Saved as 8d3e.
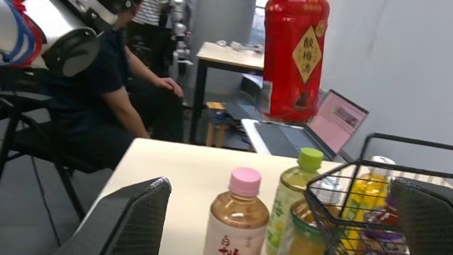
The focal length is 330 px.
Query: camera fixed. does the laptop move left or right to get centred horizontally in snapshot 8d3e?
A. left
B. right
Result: A
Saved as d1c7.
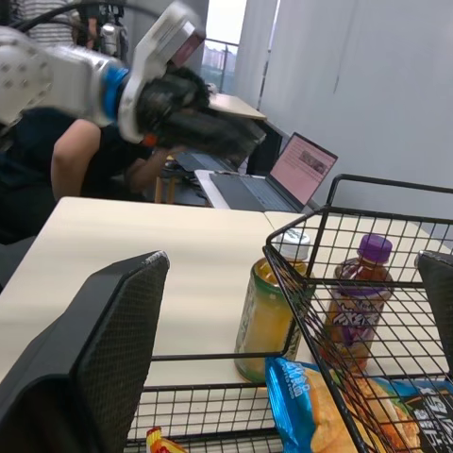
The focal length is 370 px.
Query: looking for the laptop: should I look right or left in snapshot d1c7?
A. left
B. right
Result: B
